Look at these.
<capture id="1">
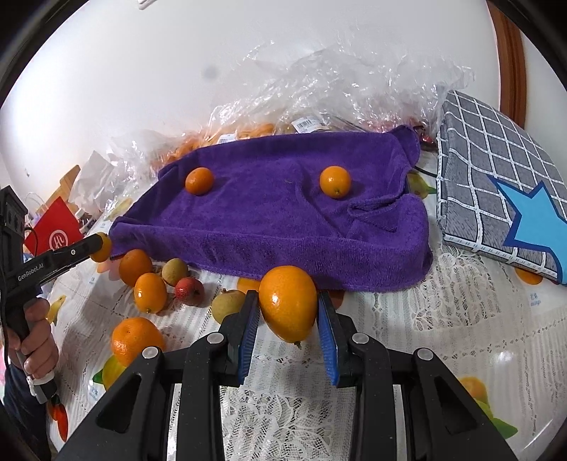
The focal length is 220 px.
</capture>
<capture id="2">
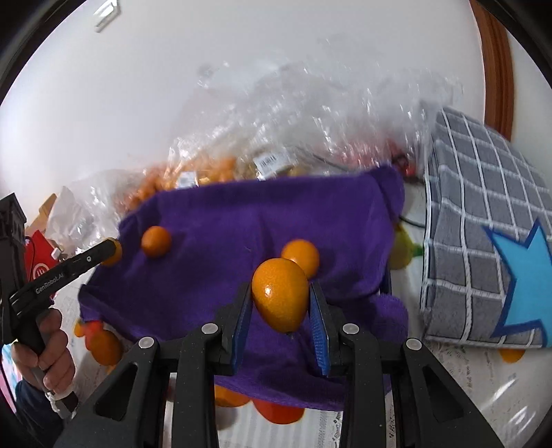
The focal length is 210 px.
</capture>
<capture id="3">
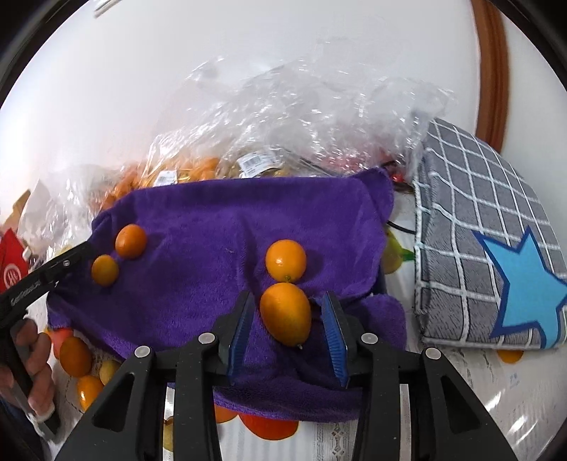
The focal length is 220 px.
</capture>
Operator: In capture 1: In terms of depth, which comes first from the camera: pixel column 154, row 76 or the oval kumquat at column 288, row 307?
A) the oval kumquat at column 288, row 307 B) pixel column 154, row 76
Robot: A)
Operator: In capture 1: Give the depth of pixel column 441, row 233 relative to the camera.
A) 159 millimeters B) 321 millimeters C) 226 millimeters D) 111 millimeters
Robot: A)
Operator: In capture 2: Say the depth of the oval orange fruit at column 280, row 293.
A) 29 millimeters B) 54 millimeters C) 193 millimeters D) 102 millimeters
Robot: D)
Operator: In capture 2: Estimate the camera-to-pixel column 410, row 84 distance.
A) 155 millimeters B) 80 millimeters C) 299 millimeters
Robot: A)
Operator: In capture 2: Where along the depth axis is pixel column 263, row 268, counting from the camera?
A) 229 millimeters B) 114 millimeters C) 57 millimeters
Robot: B)
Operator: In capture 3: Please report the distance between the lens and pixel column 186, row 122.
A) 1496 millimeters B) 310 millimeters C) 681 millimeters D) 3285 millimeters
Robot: B)
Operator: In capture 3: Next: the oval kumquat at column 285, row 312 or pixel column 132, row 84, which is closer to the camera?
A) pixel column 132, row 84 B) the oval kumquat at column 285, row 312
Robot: B)
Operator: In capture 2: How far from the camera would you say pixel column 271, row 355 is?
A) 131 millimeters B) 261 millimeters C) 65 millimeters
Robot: A)
